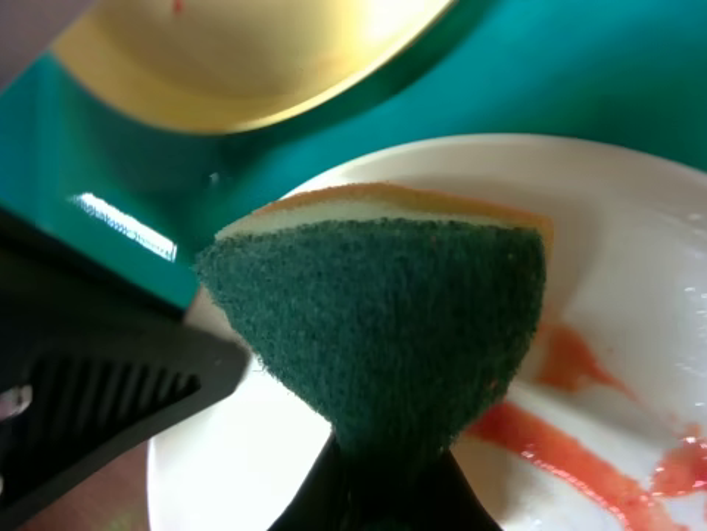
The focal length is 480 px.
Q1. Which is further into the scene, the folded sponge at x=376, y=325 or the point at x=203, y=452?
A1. Looking at the folded sponge at x=376, y=325 and the point at x=203, y=452, the one further back is the point at x=203, y=452.

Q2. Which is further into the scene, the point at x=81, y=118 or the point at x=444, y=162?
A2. Looking at the point at x=81, y=118 and the point at x=444, y=162, the one further back is the point at x=81, y=118.

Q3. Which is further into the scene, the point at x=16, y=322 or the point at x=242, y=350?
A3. Looking at the point at x=16, y=322 and the point at x=242, y=350, the one further back is the point at x=242, y=350.

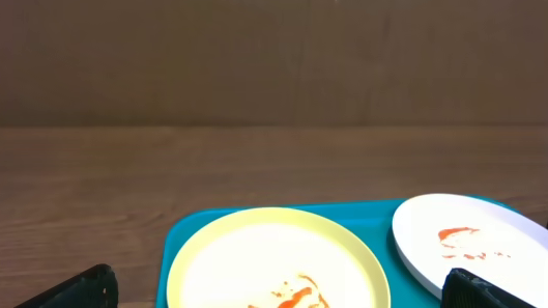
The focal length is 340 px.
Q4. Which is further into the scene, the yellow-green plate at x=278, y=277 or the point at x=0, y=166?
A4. Looking at the yellow-green plate at x=278, y=277 and the point at x=0, y=166, the one further back is the point at x=0, y=166.

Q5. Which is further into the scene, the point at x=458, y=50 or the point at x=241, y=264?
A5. Looking at the point at x=458, y=50 and the point at x=241, y=264, the one further back is the point at x=458, y=50.

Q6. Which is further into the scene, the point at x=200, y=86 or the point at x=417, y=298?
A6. Looking at the point at x=200, y=86 and the point at x=417, y=298, the one further back is the point at x=200, y=86.

